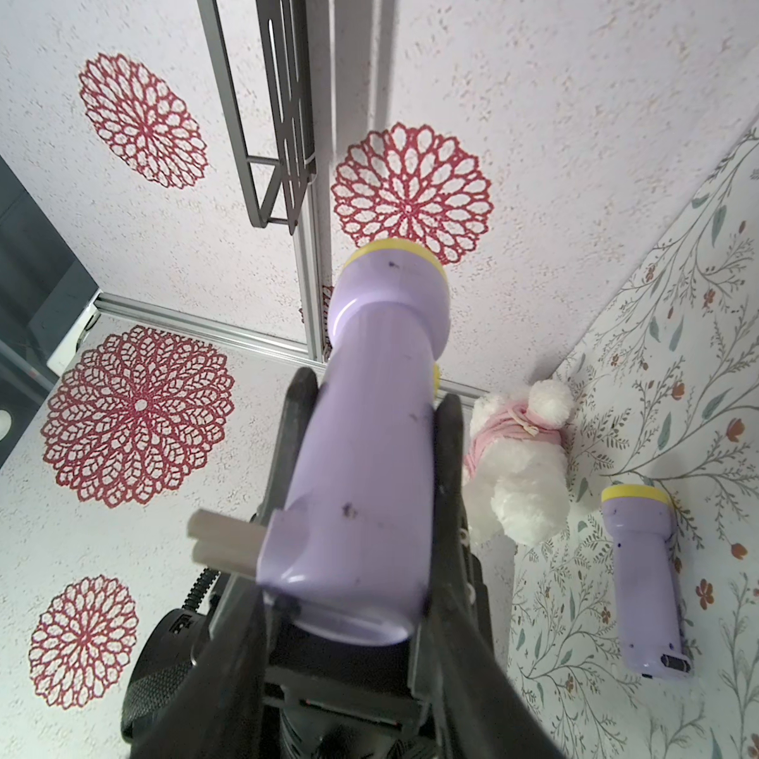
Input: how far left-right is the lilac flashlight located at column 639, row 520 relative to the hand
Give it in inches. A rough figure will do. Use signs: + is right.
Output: 9
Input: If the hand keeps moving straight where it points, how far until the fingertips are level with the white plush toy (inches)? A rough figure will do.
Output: 11
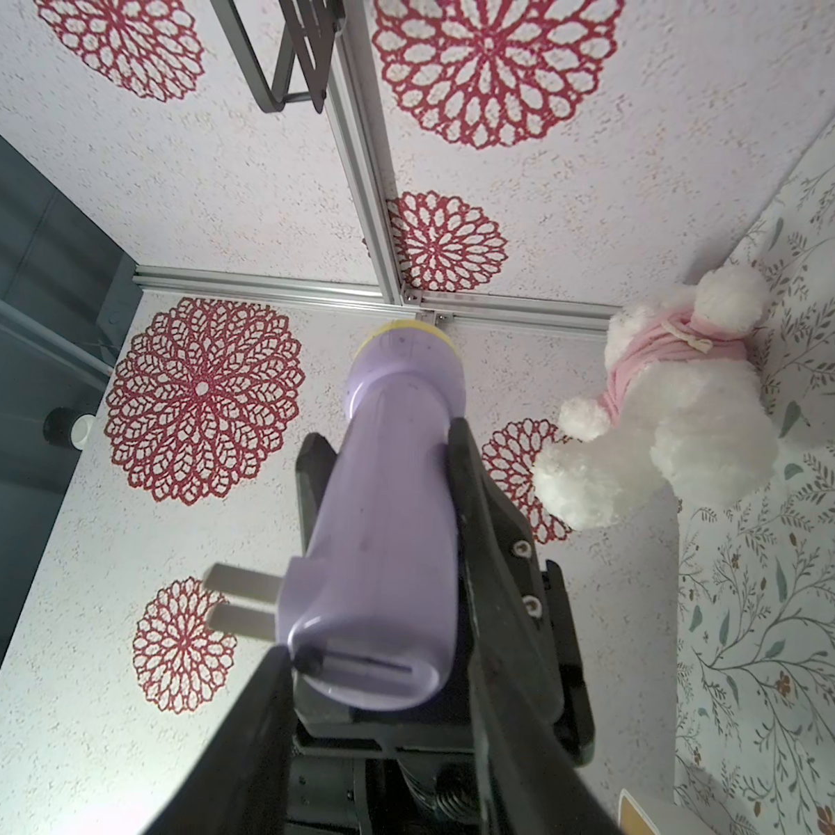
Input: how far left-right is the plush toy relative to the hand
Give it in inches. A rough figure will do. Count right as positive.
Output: 8
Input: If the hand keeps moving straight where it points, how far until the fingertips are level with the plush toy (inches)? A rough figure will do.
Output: 9
